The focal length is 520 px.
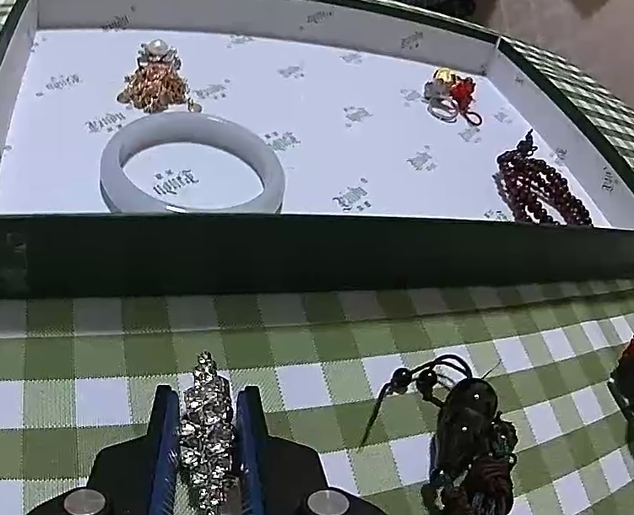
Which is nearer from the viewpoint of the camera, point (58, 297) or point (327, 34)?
point (58, 297)

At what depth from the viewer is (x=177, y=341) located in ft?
0.47

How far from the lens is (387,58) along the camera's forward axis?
33.6 centimetres

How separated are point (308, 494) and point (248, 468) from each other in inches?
0.51

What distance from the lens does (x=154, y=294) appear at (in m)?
0.15

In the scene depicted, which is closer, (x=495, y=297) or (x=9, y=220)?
(x=9, y=220)

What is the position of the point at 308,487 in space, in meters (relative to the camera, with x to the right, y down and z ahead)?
(0.000, 0.039, 0.083)

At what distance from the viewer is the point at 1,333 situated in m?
0.13

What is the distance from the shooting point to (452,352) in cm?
17.5

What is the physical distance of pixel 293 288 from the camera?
0.17 metres

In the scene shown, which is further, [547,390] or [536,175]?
[536,175]

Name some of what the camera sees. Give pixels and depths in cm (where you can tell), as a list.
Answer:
- white bangle (192, 164)
- dark corded pendant (471, 449): 13.8 cm
- green tray (294, 259): 15.6 cm
- silver rhinestone brooch (207, 441): 11.6 cm
- gold brooch (156, 82): 22.2 cm

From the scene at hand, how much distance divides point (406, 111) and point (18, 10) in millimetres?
214

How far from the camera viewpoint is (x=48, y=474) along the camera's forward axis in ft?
0.35

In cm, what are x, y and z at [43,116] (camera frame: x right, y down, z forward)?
(-11.4, -6.2, 19.5)

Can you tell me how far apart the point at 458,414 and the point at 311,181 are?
0.11 metres

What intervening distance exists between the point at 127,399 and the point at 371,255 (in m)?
0.09

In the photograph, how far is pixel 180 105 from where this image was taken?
0.744 feet
